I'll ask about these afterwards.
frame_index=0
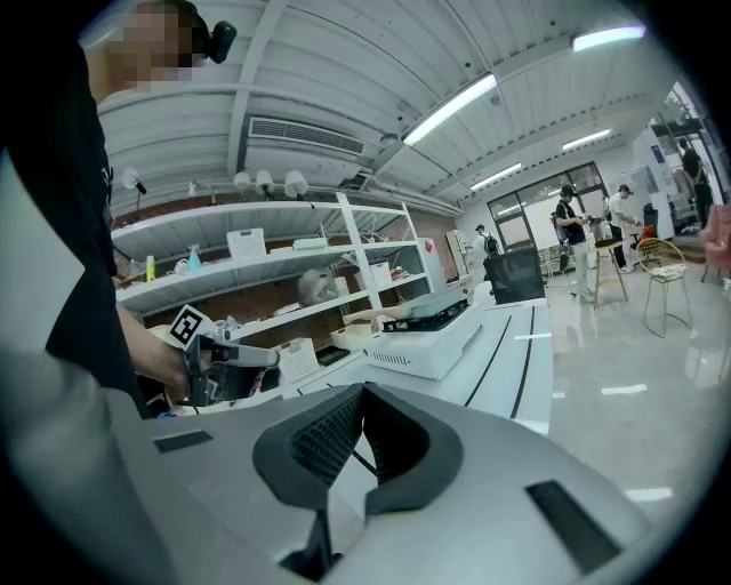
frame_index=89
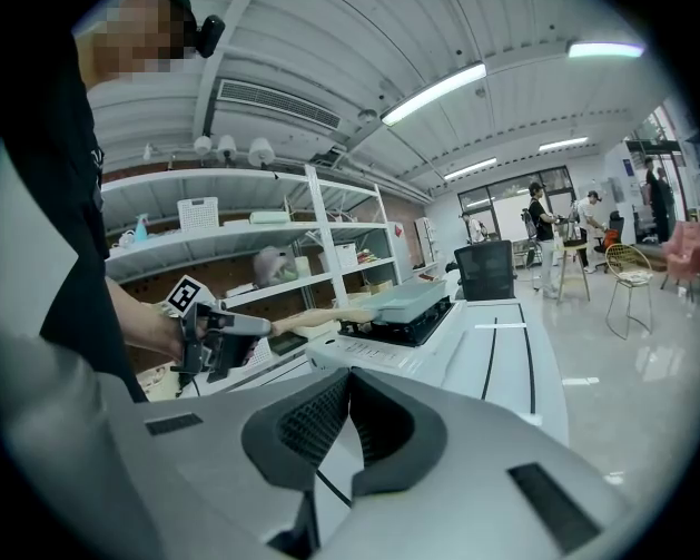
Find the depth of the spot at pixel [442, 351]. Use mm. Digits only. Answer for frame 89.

242

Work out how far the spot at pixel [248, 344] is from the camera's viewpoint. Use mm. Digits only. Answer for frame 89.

249

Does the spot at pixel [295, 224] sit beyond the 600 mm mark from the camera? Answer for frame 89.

Yes

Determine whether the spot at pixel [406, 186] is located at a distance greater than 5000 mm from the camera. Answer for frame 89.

No

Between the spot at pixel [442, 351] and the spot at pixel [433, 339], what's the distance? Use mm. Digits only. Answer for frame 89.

25

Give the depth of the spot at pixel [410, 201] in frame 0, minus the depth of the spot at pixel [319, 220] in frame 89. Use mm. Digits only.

1792

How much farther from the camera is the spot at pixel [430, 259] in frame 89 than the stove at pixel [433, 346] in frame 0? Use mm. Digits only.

3805

